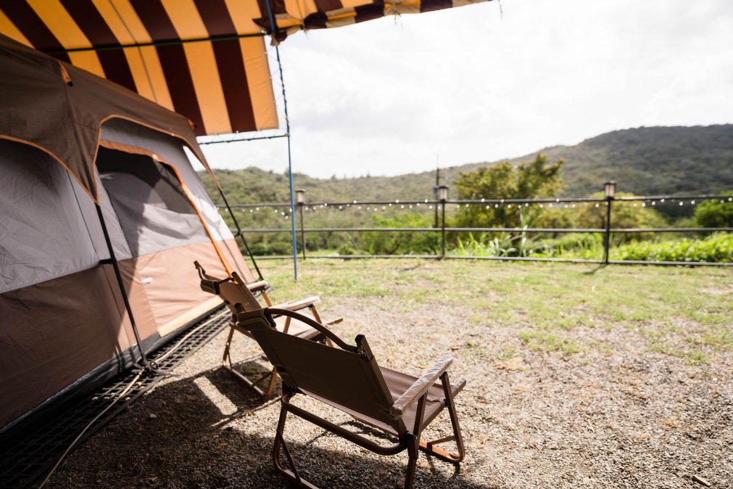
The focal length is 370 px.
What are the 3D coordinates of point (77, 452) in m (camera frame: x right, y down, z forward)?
(-1.43, 1.03, 1.83)

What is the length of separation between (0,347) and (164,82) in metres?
4.29

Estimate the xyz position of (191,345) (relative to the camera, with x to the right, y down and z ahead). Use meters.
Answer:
(-1.50, 0.86, 3.15)

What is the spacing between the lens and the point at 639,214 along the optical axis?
16.5m

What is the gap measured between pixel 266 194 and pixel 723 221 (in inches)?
785

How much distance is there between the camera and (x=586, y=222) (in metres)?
16.9

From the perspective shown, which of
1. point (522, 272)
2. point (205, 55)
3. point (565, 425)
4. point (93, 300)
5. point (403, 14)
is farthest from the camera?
point (522, 272)

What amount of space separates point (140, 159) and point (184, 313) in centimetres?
150

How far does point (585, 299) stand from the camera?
4.07m

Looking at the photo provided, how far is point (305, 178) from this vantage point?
27706 millimetres

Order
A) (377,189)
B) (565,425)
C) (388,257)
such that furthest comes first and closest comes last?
(377,189) > (388,257) > (565,425)

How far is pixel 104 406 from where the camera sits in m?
2.22

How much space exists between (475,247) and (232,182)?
18246 millimetres

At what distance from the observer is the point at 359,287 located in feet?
15.8

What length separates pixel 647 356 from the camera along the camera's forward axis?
271 cm

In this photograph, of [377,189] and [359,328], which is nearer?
[359,328]

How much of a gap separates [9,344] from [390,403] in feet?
6.63

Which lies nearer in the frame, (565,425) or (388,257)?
(565,425)

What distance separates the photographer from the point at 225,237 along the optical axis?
14.2ft

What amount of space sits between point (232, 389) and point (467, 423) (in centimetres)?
151

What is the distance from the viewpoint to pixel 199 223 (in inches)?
157

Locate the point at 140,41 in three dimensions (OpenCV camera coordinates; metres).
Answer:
(-2.67, -2.39, 4.36)

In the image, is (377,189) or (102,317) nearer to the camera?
(102,317)
